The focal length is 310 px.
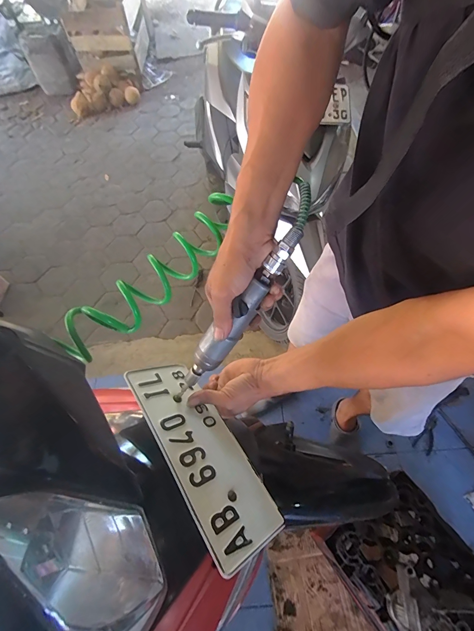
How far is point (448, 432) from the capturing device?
1248 millimetres

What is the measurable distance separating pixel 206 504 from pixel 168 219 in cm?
189.7

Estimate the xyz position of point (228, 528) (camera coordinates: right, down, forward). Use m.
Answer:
(-0.010, 0.242, 0.350)

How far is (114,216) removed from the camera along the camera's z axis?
2.10 metres

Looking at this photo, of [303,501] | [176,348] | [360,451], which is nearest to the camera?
[303,501]

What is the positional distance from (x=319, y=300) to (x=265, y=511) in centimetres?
47.6

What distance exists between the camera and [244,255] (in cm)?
33.2

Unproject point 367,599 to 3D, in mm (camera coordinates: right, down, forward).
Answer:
(328, 715, 777)

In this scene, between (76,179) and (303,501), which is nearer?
(303,501)

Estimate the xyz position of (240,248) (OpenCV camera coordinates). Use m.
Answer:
(0.004, -0.072, 0.329)

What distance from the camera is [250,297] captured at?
35.9 cm

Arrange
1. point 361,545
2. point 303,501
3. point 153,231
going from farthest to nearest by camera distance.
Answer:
1. point 153,231
2. point 361,545
3. point 303,501

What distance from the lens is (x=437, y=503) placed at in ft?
3.71

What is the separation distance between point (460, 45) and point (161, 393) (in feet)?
1.45

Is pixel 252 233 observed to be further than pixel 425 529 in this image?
No

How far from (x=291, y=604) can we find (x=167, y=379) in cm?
101.1

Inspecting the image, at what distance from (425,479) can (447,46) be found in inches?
54.92

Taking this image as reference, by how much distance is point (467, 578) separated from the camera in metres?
0.83

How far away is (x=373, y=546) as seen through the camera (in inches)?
33.48

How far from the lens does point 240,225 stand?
32.8 centimetres

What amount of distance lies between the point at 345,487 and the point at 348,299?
0.42m

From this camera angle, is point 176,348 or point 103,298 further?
point 103,298

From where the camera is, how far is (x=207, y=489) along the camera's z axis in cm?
37.1
